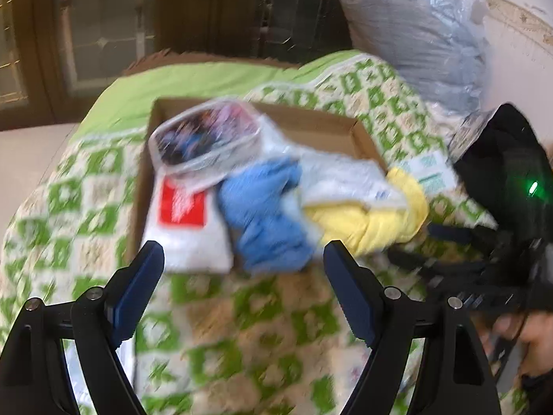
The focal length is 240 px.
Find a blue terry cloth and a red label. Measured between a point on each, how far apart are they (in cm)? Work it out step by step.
Blue terry cloth: at (271, 242), depth: about 20.7 cm
Red label: at (179, 206), depth: about 20.1 cm
Gap in the image plane: about 8.5 cm
Depth gap = 20.7 - 20.1 = 0.6 cm
Total distance = sqrt(gap in the image plane^2 + depth gap^2) = sqrt(8.5^2 + 0.6^2) = 8.5 cm
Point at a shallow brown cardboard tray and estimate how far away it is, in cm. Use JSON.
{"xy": [319, 130], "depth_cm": 35.5}
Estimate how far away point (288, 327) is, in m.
0.18
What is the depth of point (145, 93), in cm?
37.7
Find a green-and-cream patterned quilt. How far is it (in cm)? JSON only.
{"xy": [236, 350], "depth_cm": 16.1}
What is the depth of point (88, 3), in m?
0.72
